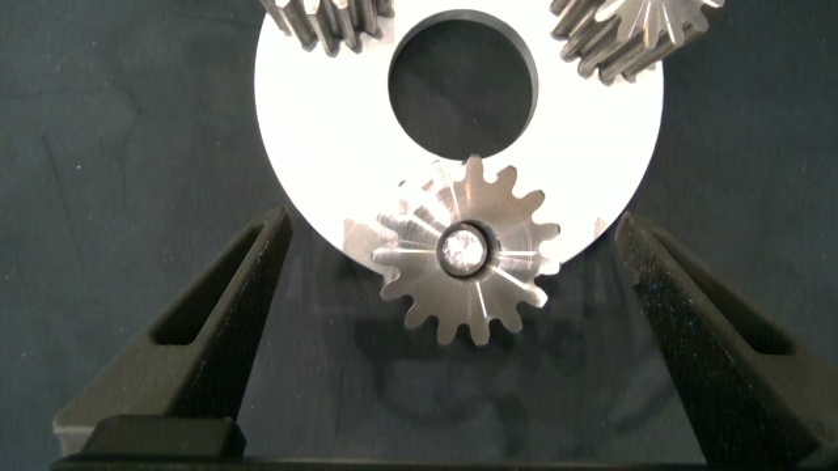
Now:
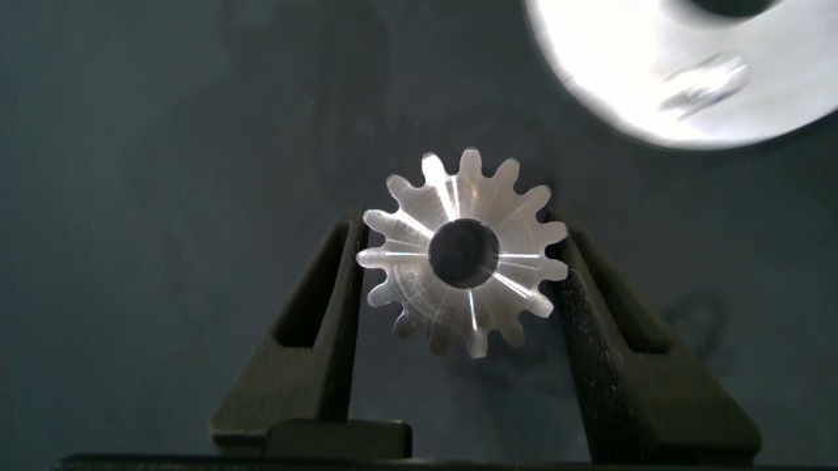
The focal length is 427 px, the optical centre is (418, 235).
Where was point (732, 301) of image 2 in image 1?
[540, 426]
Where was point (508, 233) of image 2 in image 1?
moved
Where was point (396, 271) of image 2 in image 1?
moved
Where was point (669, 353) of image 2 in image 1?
on the gripper
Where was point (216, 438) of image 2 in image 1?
on the gripper
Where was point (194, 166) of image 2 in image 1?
out of view
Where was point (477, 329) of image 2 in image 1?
moved
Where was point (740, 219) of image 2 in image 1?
[533, 336]
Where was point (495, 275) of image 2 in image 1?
moved
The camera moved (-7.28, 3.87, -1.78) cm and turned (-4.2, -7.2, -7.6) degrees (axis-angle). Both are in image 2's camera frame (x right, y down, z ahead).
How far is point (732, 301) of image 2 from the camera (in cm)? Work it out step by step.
Same point in image 1: (540, 426)
Lens distortion: small
Corrected for the turn = (540, 426) rotated by (4.2, 7.2, 7.6) degrees = (570, 414)
Shift in x = 570 - 732 = -162 px
Pixels from centre = 570 - 418 = 152 px
Depth = (focal length * move right - pixels from centre * move ahead) / shift = (427 * (-7.28) - 152 * (-1.78)) / (-162) = (-3108.56 - (-270.56)) / (-162) = -2838 / (-162) = 17.5 cm
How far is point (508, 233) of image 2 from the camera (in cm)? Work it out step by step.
Same point in image 1: it moved, so can't triangulate
Depth: about 9.7 cm
